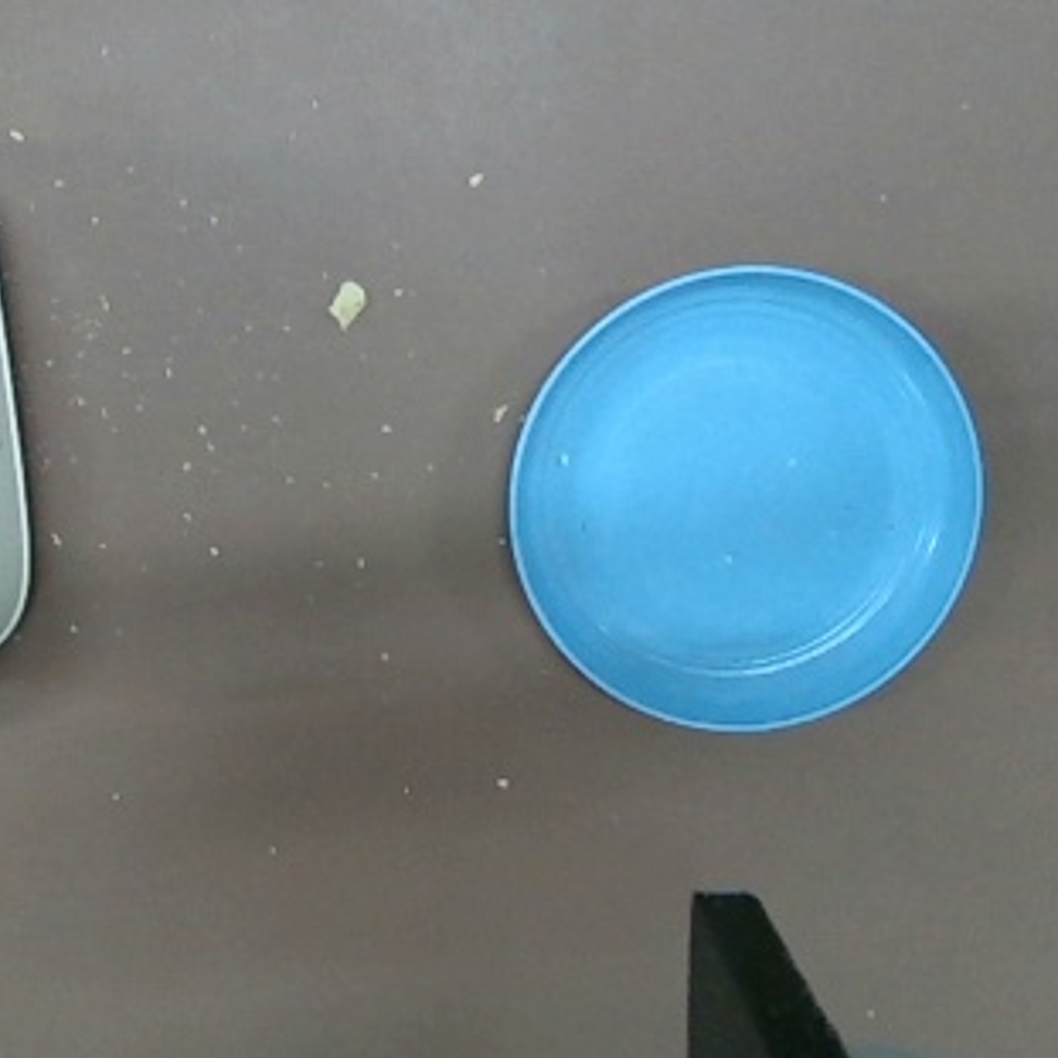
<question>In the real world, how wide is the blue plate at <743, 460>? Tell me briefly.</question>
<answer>Something like 19.7 cm.</answer>
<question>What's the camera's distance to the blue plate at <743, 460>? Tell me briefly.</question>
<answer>It's about 56.5 cm away.</answer>
